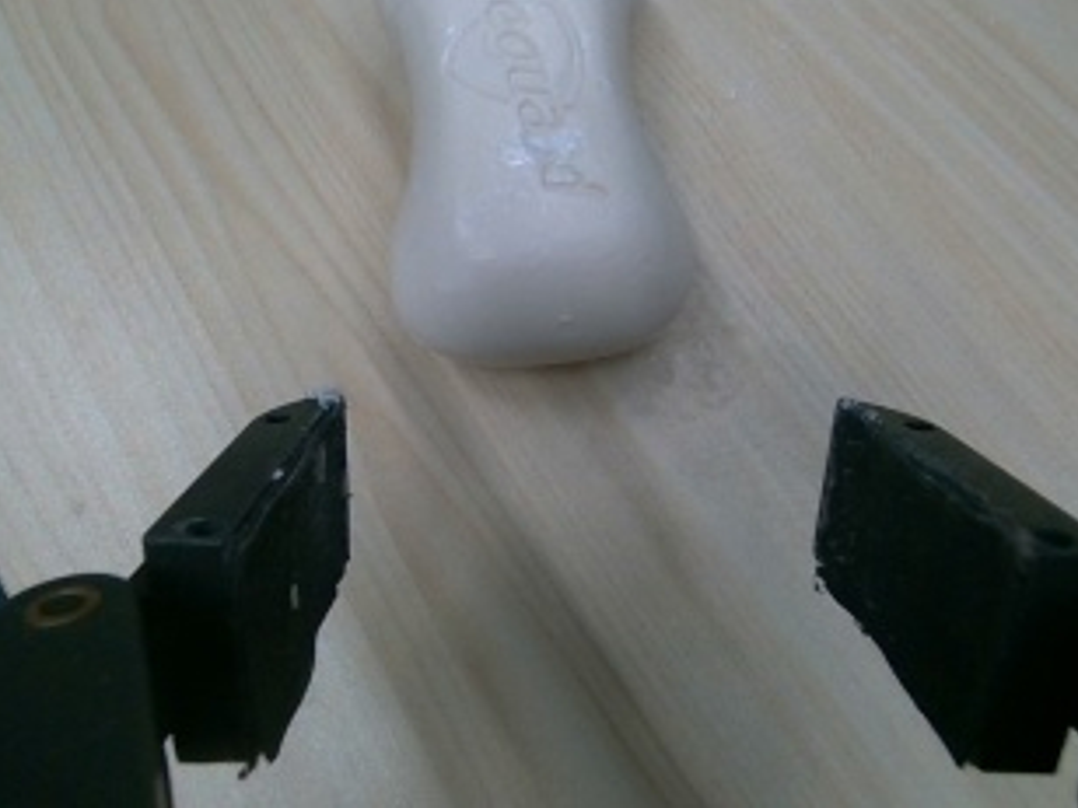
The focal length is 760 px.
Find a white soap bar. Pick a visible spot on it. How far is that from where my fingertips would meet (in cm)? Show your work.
Where the fingertips would meet: pixel (570, 432), depth ≈ 11.2 cm
White soap bar: pixel (544, 257), depth ≈ 12.0 cm
Forward = object depth − fingertip depth = 12.0 − 11.2 = 0.8 cm
Right of the fingertips ≈ -0.3 cm
Down from the fingertips ≈ -2.7 cm
Total distance = √(forward² + right² + down²) = √(0.8² + (-0.3)² + (-2.7)²) = 2.8 cm
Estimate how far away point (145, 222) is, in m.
0.151
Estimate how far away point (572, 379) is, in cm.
14.4
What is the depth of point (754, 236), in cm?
15.2
